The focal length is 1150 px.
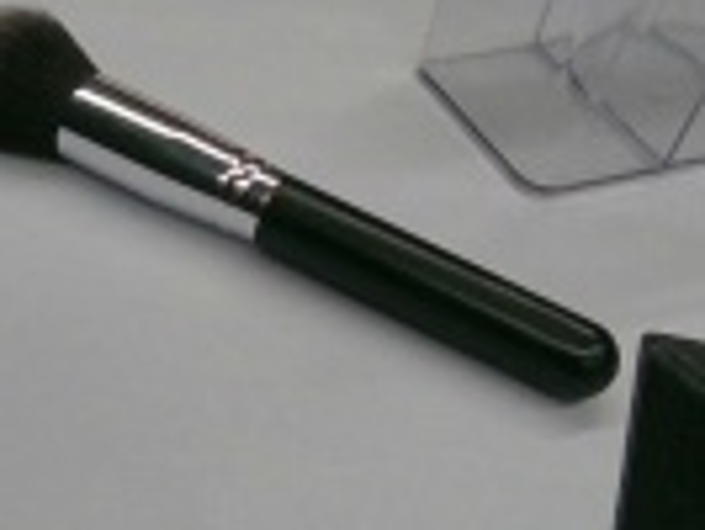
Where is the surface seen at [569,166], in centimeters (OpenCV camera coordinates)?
(5.2, -2.4, 29.9)

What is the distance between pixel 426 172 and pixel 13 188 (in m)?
0.10

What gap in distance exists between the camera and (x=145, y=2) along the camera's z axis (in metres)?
0.32

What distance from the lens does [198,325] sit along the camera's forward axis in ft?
0.77

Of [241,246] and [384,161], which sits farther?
[384,161]

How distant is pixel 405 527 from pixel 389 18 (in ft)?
0.59

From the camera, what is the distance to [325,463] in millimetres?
218

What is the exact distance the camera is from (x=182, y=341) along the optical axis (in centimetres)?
23.2

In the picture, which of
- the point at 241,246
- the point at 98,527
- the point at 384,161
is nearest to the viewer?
the point at 98,527

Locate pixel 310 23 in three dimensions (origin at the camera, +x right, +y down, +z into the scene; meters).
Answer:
(-0.013, -0.067, 0.333)

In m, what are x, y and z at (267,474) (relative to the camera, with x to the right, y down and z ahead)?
(-0.016, 0.039, 0.213)

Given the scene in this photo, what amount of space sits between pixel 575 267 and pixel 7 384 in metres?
0.14

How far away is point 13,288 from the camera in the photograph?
232mm

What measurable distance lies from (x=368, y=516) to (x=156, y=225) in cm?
8.5

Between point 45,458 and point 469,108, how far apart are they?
156 mm

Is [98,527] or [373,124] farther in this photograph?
[373,124]

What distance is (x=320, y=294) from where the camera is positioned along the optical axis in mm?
252

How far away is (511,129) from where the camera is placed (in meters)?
0.30

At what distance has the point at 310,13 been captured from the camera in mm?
338

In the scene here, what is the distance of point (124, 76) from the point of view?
29.5 cm

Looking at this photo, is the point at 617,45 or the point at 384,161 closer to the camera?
the point at 617,45

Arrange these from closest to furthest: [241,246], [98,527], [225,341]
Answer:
1. [98,527]
2. [225,341]
3. [241,246]
